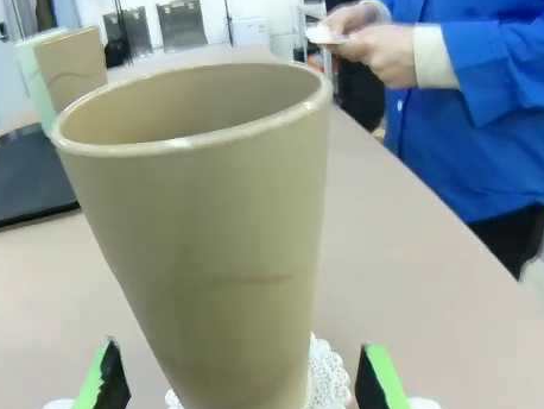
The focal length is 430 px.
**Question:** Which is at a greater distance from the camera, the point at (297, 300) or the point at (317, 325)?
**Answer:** the point at (317, 325)

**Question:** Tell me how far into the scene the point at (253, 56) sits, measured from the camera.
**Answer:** roughly 923 millimetres

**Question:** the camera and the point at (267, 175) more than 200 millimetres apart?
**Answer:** no

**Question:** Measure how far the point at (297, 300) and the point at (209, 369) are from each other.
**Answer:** roughly 40 millimetres

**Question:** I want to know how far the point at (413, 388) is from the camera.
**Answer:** roughly 204 millimetres

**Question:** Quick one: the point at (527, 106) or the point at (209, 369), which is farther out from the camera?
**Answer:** the point at (527, 106)

